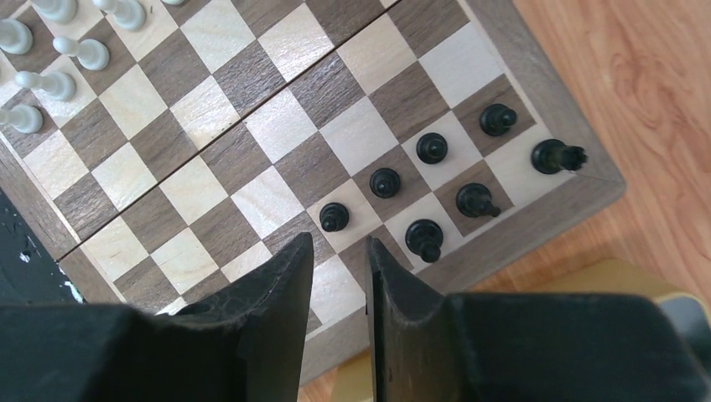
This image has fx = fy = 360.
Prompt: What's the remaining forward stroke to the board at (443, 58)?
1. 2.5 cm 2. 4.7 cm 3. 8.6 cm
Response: 3

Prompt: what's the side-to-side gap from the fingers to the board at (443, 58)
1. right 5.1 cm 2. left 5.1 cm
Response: 1

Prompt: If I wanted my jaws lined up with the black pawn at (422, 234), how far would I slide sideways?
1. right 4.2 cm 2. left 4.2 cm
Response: 1

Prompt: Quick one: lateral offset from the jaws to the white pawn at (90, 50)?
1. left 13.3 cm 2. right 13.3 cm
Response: 1

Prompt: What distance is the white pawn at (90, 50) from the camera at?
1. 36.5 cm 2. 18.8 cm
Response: 2

